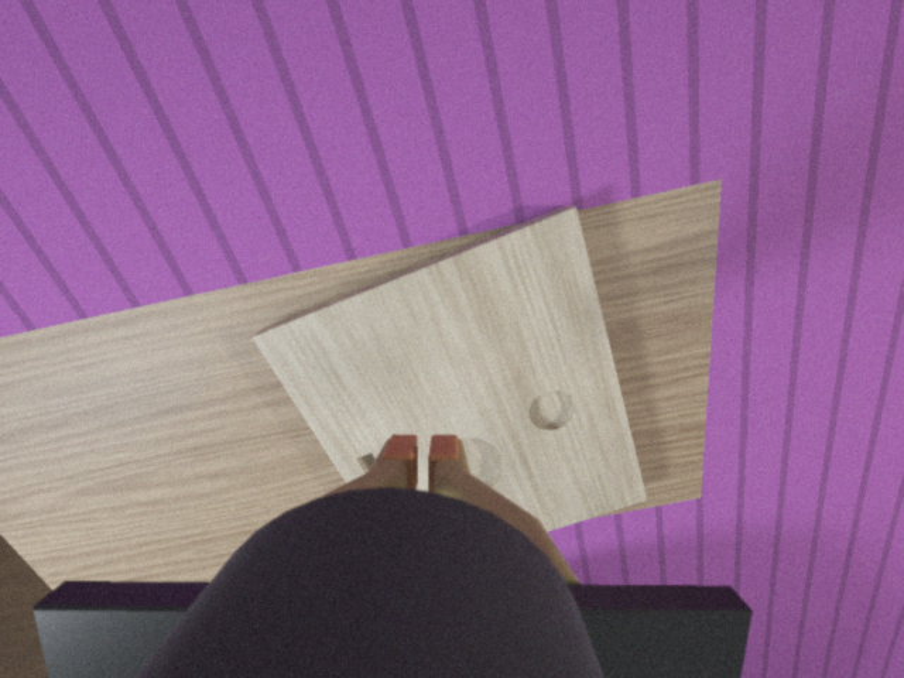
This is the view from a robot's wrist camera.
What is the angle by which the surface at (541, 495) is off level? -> ~0°
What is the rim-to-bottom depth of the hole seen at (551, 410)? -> ~0.5 cm
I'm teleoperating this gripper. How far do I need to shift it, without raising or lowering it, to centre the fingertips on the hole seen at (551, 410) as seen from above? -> ~7.3 cm
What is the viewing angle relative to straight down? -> ~22°
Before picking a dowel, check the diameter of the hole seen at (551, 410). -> ~2.6 cm
